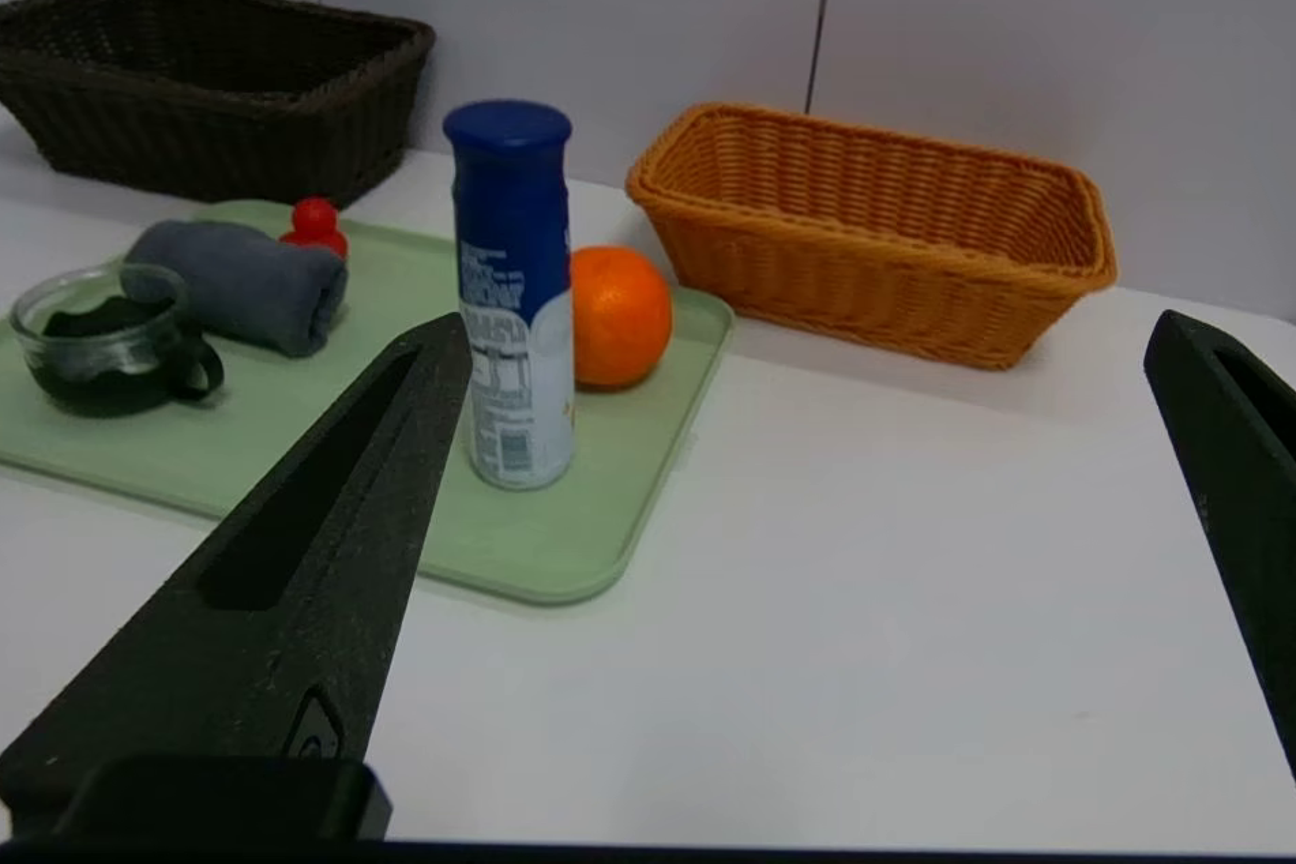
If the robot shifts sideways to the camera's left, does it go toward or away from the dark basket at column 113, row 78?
toward
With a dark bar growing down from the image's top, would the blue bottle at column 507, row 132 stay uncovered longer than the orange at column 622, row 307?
no
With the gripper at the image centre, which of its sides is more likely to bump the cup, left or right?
left
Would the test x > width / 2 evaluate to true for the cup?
no
